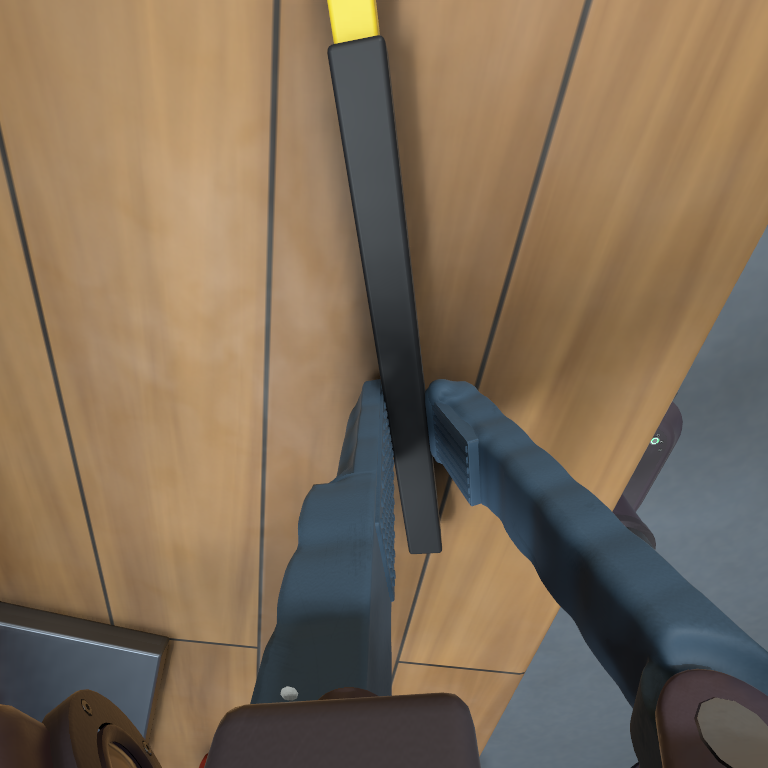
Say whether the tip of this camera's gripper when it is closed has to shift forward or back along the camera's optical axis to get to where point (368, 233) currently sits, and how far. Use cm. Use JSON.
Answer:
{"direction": "back", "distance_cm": 5.5}

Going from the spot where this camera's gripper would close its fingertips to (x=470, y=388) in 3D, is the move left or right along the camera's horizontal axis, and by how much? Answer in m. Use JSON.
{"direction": "right", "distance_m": 0.033}

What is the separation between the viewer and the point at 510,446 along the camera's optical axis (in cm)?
14.0

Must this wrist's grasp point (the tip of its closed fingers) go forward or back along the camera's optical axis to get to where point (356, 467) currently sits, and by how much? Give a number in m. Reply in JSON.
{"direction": "back", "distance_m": 0.065}

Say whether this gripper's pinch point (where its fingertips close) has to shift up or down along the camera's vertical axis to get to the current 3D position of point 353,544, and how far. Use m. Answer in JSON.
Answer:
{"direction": "down", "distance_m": 0.029}

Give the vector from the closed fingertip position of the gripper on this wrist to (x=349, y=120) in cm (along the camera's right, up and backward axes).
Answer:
(-1.4, 9.7, 7.0)

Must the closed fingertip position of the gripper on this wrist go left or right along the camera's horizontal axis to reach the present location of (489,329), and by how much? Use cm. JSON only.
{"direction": "right", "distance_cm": 4.4}

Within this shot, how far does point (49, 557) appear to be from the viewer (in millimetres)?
257

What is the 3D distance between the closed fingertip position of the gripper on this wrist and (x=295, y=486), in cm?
7.2

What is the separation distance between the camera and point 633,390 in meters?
0.20

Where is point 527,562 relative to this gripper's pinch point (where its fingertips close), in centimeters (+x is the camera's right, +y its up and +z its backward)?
(8.5, -9.6, -5.2)

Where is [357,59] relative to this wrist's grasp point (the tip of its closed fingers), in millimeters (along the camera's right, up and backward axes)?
(-11, 111, 78)

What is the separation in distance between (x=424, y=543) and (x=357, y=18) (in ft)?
0.71

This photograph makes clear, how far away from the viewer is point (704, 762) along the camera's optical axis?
6.6 cm

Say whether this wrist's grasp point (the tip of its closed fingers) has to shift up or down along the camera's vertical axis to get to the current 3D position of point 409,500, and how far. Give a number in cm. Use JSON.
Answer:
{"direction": "down", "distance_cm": 4.4}

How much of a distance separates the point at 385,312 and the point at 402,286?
0.040 feet

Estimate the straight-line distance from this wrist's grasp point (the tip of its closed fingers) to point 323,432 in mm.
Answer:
37

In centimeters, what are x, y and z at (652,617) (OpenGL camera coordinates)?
(5.4, -4.7, -8.5)

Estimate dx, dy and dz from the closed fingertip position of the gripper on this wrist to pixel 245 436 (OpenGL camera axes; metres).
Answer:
(-0.074, -0.014, -0.011)
